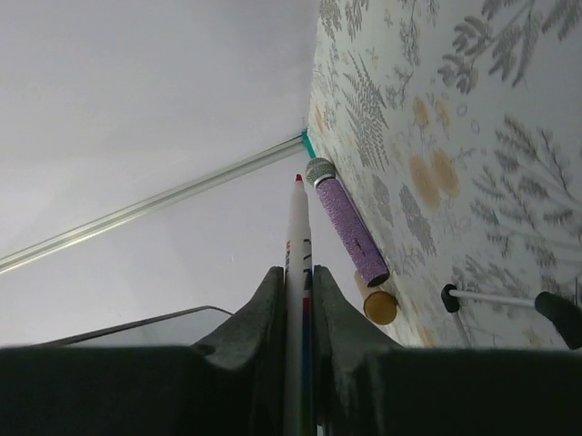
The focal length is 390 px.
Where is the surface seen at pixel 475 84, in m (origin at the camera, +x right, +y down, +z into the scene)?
(0.076, -0.056, 0.160)

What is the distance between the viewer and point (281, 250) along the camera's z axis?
0.967 m

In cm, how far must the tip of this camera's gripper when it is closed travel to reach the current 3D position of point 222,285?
84.2

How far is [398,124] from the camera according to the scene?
273 millimetres

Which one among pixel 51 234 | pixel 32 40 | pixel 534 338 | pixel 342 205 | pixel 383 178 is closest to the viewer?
pixel 534 338

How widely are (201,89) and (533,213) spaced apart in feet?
1.334

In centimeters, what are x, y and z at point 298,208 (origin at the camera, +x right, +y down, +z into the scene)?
(0.3, -0.4, 16.2)

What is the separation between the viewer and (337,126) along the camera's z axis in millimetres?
488

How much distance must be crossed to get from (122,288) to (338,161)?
66.3 cm

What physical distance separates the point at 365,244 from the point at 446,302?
0.251 metres

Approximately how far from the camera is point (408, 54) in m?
0.212

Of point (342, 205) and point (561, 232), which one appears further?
point (342, 205)

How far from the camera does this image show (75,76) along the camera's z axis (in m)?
0.348

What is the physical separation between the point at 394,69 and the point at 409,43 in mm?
36

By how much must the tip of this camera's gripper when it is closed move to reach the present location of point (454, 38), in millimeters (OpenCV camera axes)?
(65, -95, 14)

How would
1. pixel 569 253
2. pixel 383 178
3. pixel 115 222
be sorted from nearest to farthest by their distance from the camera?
pixel 569 253, pixel 383 178, pixel 115 222

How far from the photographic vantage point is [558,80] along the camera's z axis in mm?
117

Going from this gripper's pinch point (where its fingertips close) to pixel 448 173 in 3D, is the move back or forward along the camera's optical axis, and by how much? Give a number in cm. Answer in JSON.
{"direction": "forward", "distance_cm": 7.2}

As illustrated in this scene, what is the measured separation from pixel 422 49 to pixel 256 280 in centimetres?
81.5

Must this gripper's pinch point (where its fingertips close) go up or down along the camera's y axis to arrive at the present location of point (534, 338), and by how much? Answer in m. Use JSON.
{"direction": "down", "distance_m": 0.042}

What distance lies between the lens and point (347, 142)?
0.466 m

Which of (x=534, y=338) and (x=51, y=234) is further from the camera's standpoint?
(x=51, y=234)

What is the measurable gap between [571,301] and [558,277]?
0.010m

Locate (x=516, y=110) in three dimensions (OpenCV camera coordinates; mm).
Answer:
(83, -39, 141)

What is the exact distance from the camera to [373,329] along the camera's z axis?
3.31 inches

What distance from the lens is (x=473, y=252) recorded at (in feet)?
0.755

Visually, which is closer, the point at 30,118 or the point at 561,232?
the point at 561,232
